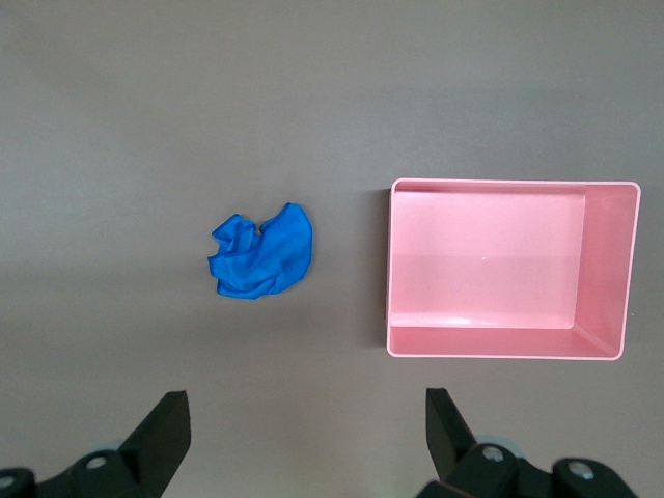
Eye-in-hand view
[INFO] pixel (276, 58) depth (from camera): 59 cm.
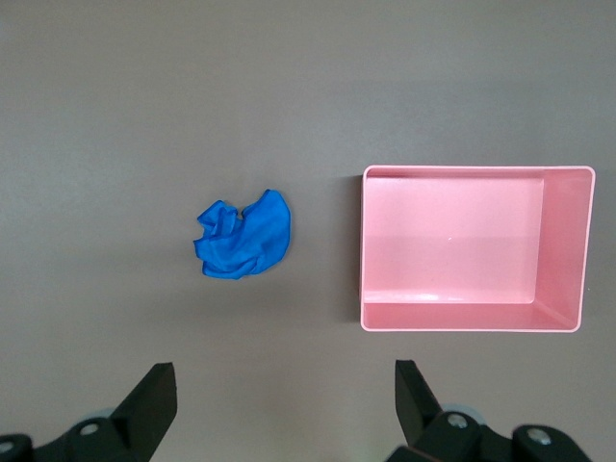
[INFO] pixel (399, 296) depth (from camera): 64 cm.
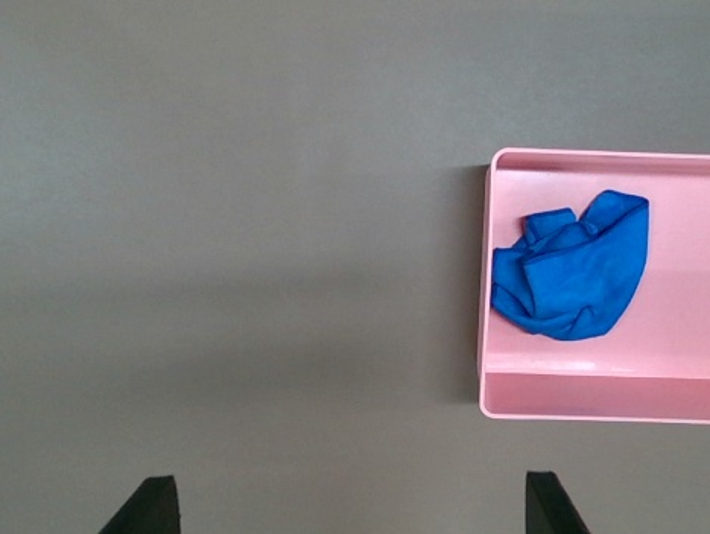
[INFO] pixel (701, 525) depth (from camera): 63 cm.
